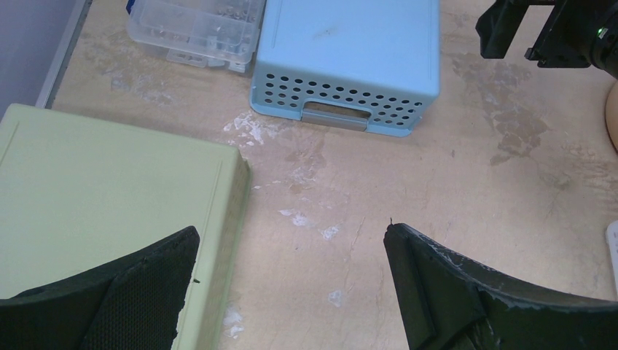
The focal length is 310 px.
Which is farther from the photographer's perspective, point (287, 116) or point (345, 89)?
point (287, 116)

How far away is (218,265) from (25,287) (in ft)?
0.44

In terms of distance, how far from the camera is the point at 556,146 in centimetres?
43.1

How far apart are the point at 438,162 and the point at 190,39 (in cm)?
32.8

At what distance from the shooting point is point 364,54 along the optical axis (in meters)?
0.32

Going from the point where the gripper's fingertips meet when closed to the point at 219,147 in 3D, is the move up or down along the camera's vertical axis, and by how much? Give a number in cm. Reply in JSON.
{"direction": "up", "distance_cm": 5.1}

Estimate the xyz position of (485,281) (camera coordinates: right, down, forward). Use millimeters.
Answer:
(44, 27, 80)

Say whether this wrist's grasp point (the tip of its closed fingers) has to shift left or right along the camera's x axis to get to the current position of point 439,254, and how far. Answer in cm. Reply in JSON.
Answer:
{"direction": "right", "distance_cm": 4.9}

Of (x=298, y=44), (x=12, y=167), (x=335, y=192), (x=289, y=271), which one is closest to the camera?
(x=12, y=167)

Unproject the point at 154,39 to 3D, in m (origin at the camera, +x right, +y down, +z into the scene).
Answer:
(-0.175, -0.151, 0.340)

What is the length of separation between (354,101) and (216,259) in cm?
21.4

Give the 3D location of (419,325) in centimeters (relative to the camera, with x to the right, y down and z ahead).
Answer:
(3.8, 5.3, 11.2)

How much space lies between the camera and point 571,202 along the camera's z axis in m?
0.41

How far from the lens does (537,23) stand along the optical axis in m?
0.48

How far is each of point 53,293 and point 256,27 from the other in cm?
35.9

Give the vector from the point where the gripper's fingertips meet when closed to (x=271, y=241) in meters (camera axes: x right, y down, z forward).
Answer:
(-0.038, 0.044, 0.191)

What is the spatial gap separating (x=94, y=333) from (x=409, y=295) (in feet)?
0.34

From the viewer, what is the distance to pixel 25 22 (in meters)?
0.35

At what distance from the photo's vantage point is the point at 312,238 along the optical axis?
0.35 m

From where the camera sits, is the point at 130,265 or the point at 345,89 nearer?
the point at 130,265

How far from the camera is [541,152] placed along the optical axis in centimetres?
42.4

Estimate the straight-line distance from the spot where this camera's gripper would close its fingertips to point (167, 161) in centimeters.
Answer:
16.6

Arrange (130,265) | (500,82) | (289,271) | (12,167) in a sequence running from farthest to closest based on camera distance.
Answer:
(500,82) → (289,271) → (12,167) → (130,265)

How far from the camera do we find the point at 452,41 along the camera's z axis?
1.476ft

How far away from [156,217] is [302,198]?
15.7cm

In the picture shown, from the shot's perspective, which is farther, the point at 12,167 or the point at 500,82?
the point at 500,82

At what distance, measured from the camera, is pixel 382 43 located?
325 mm
